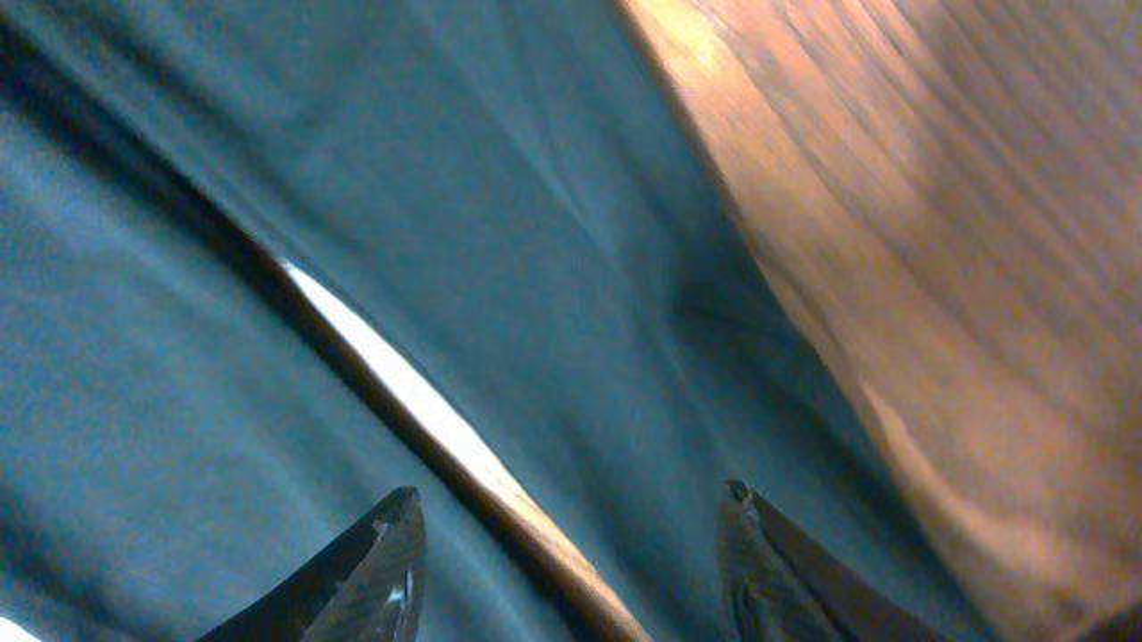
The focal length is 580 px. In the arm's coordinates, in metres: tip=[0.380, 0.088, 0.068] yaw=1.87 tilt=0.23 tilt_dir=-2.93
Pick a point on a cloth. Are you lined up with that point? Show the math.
Cloth: at (438, 145)
Spot straight below the gripper: (561, 383)
Gap right in the picture ≈ -0.033 m
Gap up in the picture ≈ 0.069 m
Picture right, in the arm's axes = (cos(yaw), sin(yaw)) = (cos(1.87), sin(1.87)) = (-0.295, 0.956)
Picture up, in the arm's axes = (-sin(yaw), cos(yaw)) = (-0.956, -0.295)
Move = gap right · picture right + gap up · picture up = -0.033 · (-0.295, 0.956) + 0.069 · (-0.956, -0.295) = (-0.056, -0.052) m
Target = tip + move = (0.380, 0.088) + (-0.056, -0.052) = (0.324, 0.036) m
Distance to move = √((-0.056)² + (-0.052)²) = 0.076 m
Lined up (within 0.02 m)? 0.076 ≥ 0.02, so no
